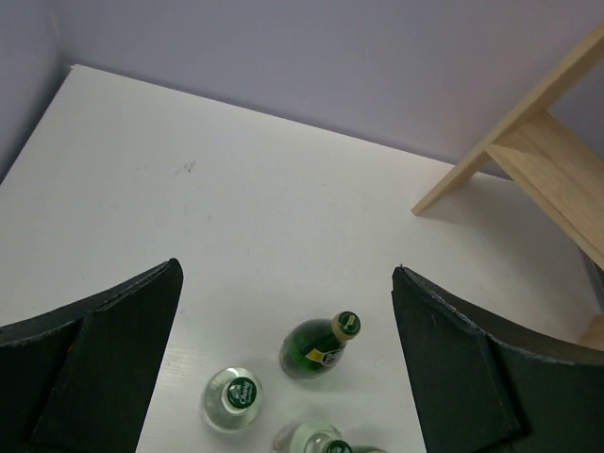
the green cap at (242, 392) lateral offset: Left by 4.7 centimetres
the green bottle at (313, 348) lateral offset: Right by 2.0 centimetres
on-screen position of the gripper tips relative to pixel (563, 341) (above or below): Above
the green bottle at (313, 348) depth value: 42.2 centimetres
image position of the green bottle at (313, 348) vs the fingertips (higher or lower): Lower
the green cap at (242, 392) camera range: 33.3 centimetres
